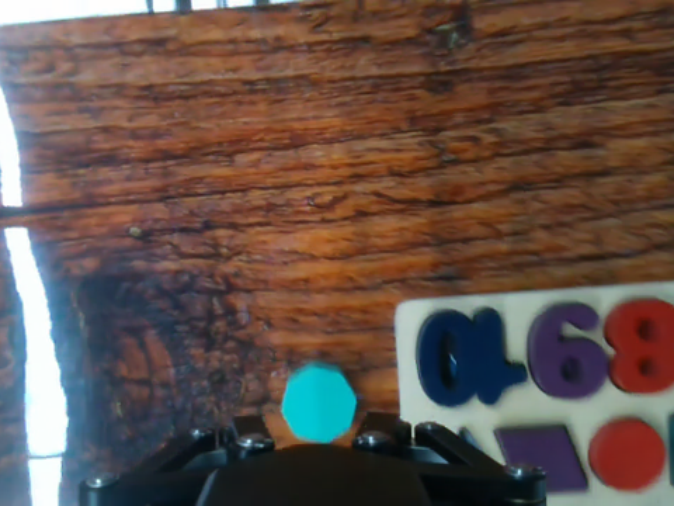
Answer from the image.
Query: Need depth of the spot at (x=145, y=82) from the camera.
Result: 0.314 metres.
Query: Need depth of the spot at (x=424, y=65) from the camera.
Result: 0.318 metres.
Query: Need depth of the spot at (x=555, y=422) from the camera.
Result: 0.319 metres.
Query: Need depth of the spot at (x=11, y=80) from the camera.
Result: 0.312 metres.
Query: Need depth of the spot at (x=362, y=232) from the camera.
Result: 0.321 metres.
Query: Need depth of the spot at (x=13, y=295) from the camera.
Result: 0.319 metres.
